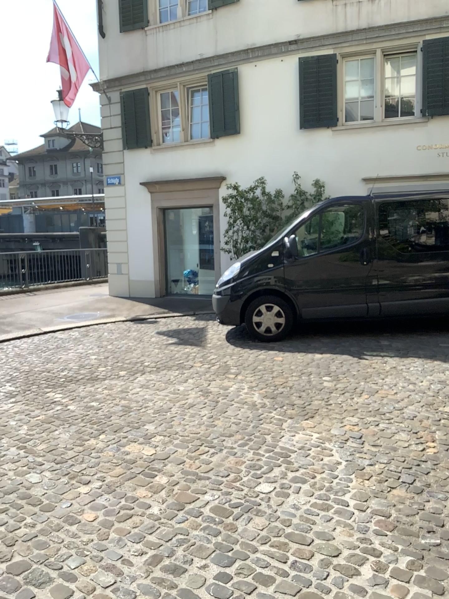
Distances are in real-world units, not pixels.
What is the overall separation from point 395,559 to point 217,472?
1190 millimetres

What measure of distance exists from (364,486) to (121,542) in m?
1.36

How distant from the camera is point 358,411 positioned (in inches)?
158

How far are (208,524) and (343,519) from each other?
0.69 meters

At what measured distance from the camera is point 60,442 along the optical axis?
3.70 metres

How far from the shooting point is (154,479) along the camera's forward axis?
3043mm

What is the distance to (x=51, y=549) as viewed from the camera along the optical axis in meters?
2.40

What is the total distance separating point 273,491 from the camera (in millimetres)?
2832

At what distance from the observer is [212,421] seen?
3.95 metres

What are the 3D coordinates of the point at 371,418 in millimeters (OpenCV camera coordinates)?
(1125, 930, 3846)

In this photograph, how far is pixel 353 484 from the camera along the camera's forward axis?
287 cm

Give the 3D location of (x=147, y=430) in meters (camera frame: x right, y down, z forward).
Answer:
(-0.60, 1.02, 3.83)

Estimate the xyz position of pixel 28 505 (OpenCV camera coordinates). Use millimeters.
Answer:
(-1118, 1175, 2834)

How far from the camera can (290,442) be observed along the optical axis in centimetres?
349

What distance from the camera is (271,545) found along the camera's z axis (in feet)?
7.70
